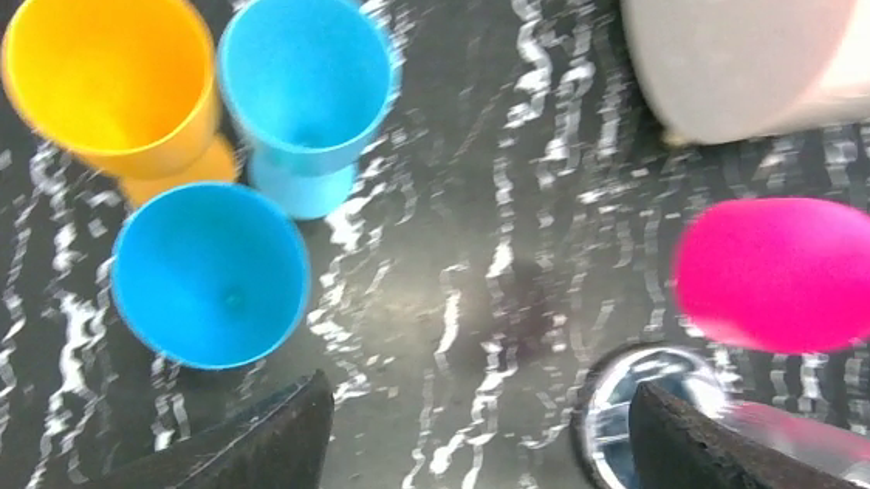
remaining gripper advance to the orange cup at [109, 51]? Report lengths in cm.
20.1 centimeters.
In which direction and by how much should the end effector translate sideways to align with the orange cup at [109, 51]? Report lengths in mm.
Should be 182 millimeters left.
